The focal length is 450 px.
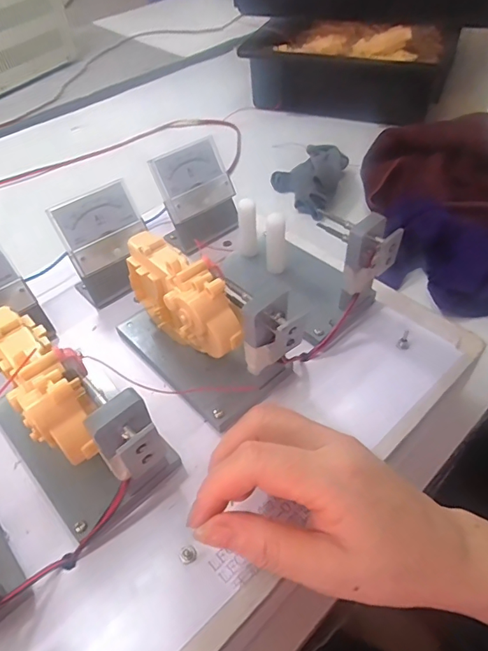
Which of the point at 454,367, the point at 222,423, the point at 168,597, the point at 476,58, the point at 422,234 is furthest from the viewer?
the point at 476,58

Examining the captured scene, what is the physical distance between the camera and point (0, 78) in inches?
32.56

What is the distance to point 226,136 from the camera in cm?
69.8

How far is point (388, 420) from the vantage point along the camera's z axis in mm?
291

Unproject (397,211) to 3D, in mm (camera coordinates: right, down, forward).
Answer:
(175, -130, 512)

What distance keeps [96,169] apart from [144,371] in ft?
1.518

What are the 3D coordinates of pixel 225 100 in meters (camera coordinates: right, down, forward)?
(-0.032, -0.386, 0.770)

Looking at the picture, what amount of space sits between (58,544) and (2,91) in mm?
870

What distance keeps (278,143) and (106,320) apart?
0.447 metres

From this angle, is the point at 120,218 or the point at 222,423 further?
the point at 120,218

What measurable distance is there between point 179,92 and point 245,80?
0.113m

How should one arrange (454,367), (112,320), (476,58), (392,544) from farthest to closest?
(476,58) > (112,320) > (454,367) > (392,544)

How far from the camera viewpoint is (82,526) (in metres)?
0.243

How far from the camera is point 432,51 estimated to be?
0.741m

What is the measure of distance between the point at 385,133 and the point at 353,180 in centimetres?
8.2

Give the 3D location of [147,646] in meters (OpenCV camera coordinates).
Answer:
(-0.047, 0.156, 0.218)

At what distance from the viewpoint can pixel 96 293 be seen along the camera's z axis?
14.36 inches

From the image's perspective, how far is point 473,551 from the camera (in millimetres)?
218

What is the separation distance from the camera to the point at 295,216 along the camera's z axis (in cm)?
56.1

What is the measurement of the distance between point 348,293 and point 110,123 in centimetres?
61.7

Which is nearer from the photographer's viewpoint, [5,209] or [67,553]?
[67,553]

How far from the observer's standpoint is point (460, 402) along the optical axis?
1.208ft
